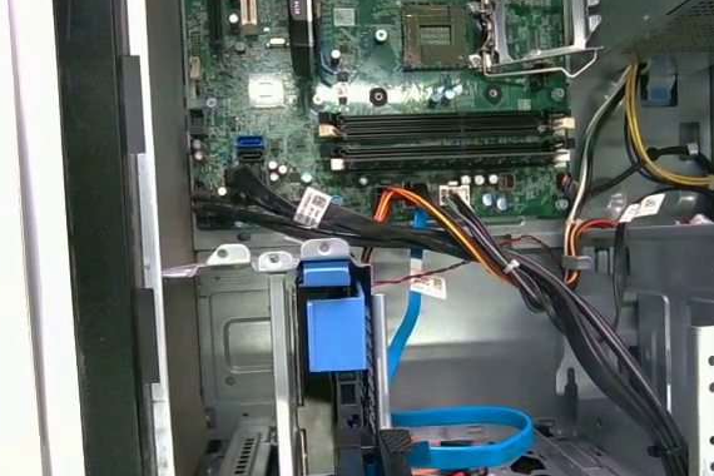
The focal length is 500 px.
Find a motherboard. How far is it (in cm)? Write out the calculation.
Pixel: (333, 79)
Edge pixels: (188, 86), (566, 86)
Span in the image = 566 - 188 = 378 px
True span: about 24.7 cm
Depth = focal length * true span / span in the image = 500 * 24.7 / 378 = 32.7 cm
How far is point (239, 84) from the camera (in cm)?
31.6
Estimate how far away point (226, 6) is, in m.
0.310
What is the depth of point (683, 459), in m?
0.212
